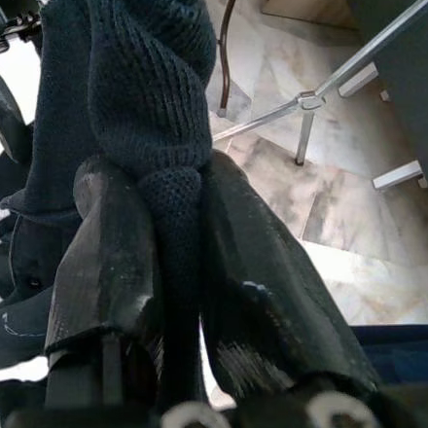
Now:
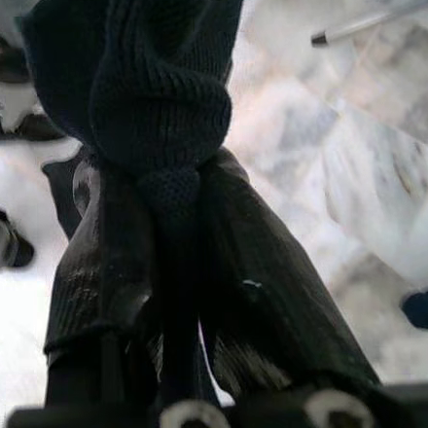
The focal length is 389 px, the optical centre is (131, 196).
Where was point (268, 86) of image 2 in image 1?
hidden
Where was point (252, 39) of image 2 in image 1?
hidden
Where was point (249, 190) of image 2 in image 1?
on the gripper
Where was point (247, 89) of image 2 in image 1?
hidden
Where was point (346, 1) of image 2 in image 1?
hidden
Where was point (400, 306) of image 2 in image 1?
hidden
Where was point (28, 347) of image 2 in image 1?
out of view
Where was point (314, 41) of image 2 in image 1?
hidden
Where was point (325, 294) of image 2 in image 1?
on the gripper
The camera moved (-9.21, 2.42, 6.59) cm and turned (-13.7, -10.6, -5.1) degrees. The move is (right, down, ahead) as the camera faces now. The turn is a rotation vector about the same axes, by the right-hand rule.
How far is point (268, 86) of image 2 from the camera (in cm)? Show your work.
In image 1: hidden, so can't triangulate
Depth by eye ~ 95.4 cm
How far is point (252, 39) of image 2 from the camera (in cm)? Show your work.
In image 1: hidden, so can't triangulate
Depth by eye ~ 96.2 cm
